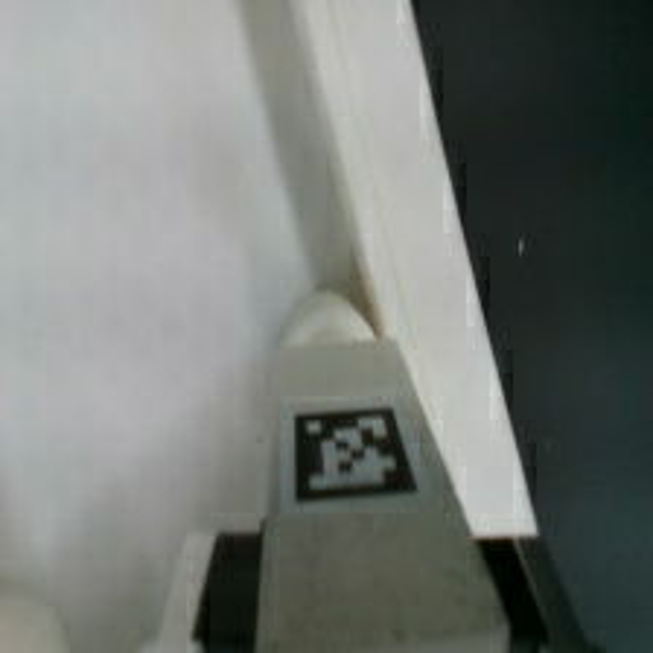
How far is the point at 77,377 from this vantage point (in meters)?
0.143

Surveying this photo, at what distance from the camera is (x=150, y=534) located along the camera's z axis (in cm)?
15.0

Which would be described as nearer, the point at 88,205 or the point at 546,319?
the point at 88,205

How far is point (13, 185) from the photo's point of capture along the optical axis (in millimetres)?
137

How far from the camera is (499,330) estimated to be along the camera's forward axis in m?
0.164

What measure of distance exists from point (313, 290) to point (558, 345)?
90 mm

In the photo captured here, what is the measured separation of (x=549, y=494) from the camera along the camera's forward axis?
170 mm

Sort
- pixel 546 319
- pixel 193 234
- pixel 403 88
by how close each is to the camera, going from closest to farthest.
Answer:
pixel 403 88
pixel 193 234
pixel 546 319

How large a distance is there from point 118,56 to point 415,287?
0.316ft

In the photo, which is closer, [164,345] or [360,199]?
[360,199]

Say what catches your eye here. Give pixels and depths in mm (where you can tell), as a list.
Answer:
- black table (555, 234): 164 mm
- panel (132, 292): 144 mm
- leg (351, 438)

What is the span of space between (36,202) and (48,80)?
0.021m

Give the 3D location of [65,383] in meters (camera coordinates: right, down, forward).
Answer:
(-0.082, 0.011, 0.143)

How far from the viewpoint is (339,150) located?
4.83 inches

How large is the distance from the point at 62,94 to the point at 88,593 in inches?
3.46

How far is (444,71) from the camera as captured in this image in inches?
6.09

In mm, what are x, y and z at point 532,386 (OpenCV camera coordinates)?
(72, 13, 167)

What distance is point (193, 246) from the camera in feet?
0.476
